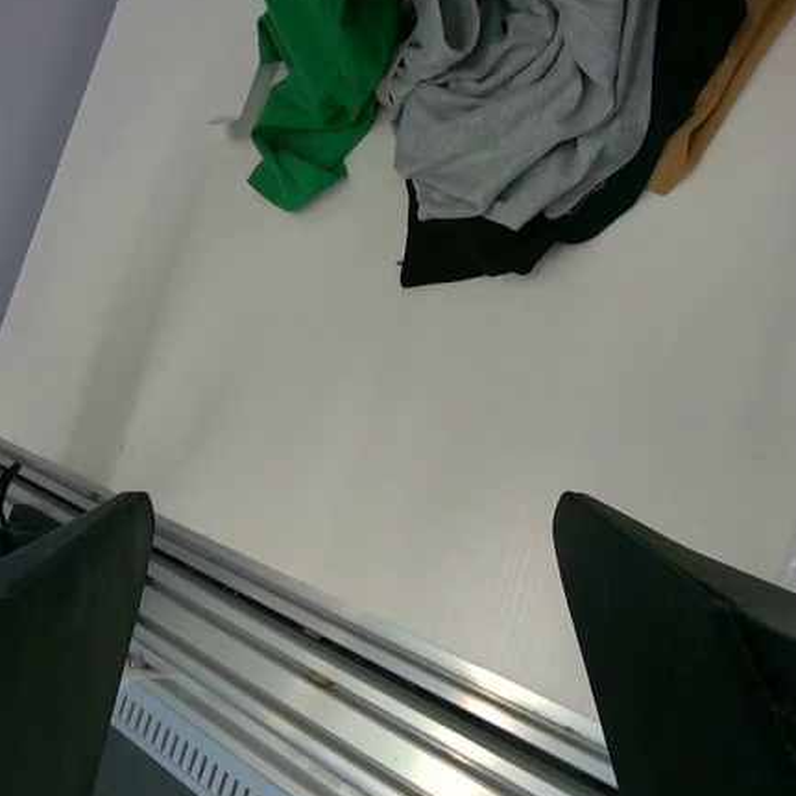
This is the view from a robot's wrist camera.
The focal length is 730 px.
Q: Which way should the end effector shift to line up with the black garment @ 704,8, left or right?
A: Right.
Q: how far ahead along the gripper direction is the black garment @ 704,8
A: 0.341 metres.
